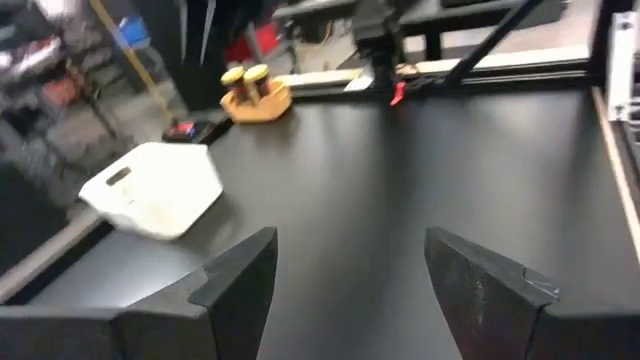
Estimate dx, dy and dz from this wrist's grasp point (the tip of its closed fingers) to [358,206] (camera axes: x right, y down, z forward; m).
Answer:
(0.038, 0.012, 0.326)

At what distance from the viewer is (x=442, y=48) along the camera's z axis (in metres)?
1.395

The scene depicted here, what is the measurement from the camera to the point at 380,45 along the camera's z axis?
61.1cm

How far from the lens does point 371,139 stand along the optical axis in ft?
1.847

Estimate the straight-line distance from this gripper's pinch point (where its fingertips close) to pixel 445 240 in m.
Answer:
0.030

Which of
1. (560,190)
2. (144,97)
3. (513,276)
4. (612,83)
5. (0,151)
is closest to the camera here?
(513,276)

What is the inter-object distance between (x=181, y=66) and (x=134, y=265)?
3060 mm

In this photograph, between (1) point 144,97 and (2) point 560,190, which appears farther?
(1) point 144,97

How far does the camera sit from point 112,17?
331.0 cm

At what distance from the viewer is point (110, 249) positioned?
0.518 metres

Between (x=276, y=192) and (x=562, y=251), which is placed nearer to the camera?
(x=562, y=251)

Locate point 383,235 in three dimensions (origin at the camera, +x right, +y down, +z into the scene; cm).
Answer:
(7.2, 6.2, 38.6)

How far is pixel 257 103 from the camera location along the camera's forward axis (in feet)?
2.423

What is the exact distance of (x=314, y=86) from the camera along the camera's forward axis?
31.78 inches

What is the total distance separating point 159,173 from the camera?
588mm

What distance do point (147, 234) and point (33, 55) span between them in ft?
9.926

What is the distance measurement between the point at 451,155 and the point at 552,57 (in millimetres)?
322

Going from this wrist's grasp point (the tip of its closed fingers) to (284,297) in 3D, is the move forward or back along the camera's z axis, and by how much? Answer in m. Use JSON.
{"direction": "forward", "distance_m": 0.244}

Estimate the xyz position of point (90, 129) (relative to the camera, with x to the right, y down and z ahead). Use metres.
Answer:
(-2.651, -0.612, 3.657)

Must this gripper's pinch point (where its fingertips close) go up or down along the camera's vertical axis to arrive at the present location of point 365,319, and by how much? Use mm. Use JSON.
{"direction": "down", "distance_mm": 111}

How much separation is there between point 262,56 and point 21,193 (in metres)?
2.120

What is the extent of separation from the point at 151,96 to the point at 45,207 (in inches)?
108.57

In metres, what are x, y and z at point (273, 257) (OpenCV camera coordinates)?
(-0.015, 0.022, 0.097)

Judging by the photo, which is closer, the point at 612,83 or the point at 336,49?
the point at 612,83

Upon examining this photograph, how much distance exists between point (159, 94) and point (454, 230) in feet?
15.703

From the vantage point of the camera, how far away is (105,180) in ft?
1.854

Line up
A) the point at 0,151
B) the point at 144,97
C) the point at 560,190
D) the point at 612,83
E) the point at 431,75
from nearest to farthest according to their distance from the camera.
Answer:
the point at 560,190 → the point at 612,83 → the point at 431,75 → the point at 0,151 → the point at 144,97
